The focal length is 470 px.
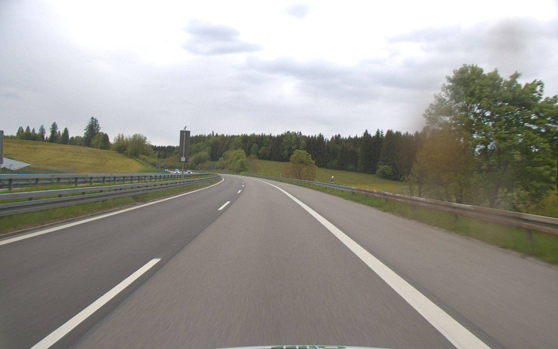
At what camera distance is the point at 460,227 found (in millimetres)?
12907

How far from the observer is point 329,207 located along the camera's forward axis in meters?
21.3

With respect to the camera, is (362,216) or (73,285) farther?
(362,216)

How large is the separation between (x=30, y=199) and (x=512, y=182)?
21100 millimetres

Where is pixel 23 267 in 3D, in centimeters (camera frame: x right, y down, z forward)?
(-424, 149, 765)

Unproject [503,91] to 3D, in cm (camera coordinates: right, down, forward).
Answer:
(1138, -396, 2426)

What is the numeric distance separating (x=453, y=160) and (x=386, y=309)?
2496cm

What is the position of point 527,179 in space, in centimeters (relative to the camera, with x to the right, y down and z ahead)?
(1340, 41, 2575)

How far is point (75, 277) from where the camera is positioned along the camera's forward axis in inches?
277

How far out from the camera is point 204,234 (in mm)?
11747

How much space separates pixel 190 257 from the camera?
338 inches

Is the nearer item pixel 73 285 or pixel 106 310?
pixel 106 310

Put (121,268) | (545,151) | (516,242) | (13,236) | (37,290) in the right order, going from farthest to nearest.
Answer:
1. (545,151)
2. (13,236)
3. (516,242)
4. (121,268)
5. (37,290)

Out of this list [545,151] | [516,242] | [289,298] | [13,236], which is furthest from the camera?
[545,151]

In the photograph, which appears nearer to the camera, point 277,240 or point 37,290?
point 37,290

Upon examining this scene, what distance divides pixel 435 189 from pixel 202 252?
22.6 metres

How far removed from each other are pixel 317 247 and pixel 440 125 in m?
20.3

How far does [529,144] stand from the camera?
22.2m

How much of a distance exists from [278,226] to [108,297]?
813 centimetres

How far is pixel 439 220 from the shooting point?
14.7 m

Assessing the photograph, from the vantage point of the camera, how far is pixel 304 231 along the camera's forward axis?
41.1 ft

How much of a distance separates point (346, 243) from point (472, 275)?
354 cm

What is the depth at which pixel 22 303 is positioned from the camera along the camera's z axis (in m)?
5.61
